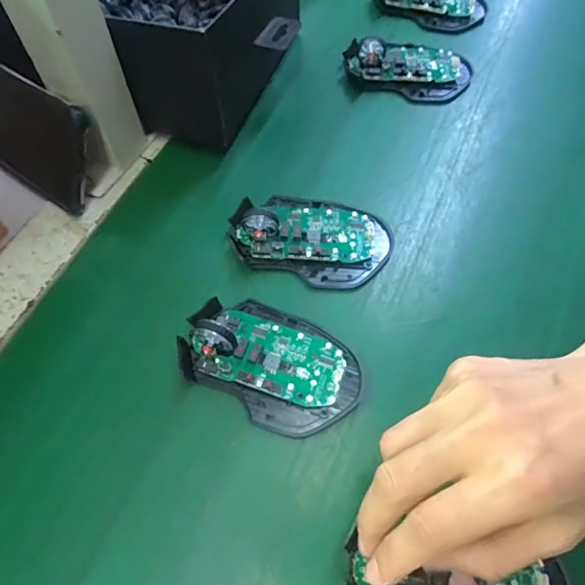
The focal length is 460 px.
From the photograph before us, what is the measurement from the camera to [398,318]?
320mm

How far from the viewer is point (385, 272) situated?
0.336m

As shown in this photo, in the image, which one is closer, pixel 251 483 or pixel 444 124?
pixel 251 483

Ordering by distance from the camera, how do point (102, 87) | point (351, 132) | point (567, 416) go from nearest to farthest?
point (567, 416)
point (102, 87)
point (351, 132)

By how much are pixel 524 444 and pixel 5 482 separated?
0.278 meters

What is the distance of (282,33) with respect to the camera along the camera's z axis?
1.256ft

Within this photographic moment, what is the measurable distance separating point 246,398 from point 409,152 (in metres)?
0.258

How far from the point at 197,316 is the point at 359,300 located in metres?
0.113

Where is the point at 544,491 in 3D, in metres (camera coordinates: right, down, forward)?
(0.087, 0.069, 0.158)

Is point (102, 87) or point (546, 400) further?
point (102, 87)

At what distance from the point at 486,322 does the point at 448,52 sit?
28.9 centimetres

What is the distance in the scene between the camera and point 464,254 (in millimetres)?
350

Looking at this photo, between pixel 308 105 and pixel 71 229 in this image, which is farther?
pixel 308 105

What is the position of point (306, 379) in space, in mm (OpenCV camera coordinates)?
(9, 54, 288)

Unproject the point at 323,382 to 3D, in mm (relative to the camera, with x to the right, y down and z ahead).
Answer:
(19, 56, 288)

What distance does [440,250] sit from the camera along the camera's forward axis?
349mm

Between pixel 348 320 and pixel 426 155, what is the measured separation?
18.0 centimetres

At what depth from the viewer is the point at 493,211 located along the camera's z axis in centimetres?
37.1

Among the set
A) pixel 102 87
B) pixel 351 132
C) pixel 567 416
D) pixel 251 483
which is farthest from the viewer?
pixel 351 132

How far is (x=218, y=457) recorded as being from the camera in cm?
27.6

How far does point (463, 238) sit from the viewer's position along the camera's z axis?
0.357 metres

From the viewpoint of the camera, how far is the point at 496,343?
0.313 m
